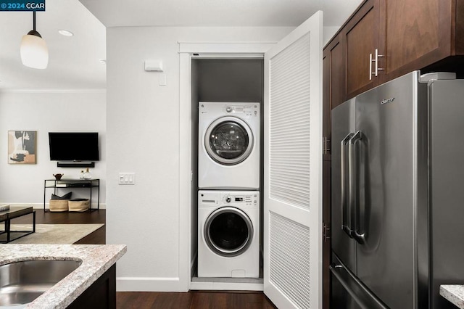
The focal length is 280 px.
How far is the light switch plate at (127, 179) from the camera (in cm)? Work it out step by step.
Endpoints: (118, 178), (135, 178)
Real span ≈ 15.8 cm
Span in the image = 135 − 118 = 17 px
Depth = focal length × real span / span in the image = 280 × 15.8 / 17 = 260.2 cm
